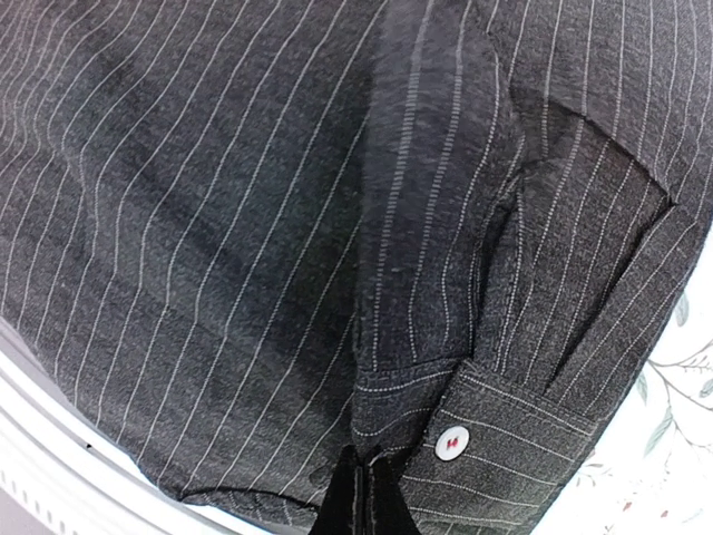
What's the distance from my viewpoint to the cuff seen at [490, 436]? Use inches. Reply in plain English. Around 4.0 in.
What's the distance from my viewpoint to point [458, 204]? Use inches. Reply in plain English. Around 4.1 in.
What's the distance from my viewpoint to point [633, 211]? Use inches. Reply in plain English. Around 3.7 in.
